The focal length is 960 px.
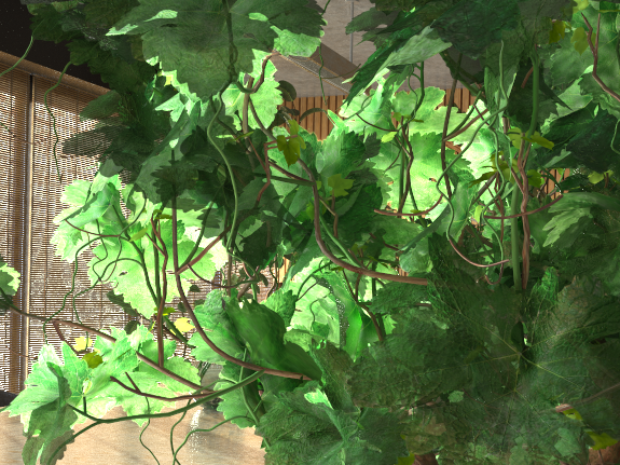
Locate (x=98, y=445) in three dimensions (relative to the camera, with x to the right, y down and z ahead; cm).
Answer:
(-78, 79, 353)

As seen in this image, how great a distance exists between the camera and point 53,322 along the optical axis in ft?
2.56

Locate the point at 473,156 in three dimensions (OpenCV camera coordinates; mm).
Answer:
(175, -80, 1023)

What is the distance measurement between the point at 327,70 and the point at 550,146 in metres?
5.53

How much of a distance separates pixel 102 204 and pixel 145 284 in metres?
0.08

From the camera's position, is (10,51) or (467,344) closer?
(467,344)

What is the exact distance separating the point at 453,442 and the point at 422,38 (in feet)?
0.70

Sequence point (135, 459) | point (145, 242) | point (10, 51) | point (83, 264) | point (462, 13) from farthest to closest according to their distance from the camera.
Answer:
point (83, 264) > point (10, 51) > point (135, 459) > point (145, 242) > point (462, 13)

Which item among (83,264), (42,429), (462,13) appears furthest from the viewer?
(83,264)

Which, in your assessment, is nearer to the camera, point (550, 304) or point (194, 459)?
point (550, 304)

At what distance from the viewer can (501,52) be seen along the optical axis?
0.46 metres

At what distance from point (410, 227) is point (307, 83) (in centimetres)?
853

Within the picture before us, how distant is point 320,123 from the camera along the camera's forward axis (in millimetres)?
9704

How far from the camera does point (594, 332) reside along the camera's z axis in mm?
362

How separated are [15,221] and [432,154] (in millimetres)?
6440

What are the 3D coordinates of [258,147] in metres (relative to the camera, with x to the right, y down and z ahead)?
(-0.03, -0.06, 0.63)

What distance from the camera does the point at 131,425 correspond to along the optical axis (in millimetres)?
4052

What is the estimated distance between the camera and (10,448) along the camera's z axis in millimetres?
3422

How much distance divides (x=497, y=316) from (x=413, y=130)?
1.83 ft

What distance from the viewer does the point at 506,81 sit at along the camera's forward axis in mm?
474

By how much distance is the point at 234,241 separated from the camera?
23.4 inches

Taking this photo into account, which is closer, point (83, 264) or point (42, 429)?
point (42, 429)

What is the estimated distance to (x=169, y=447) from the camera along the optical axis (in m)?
3.50
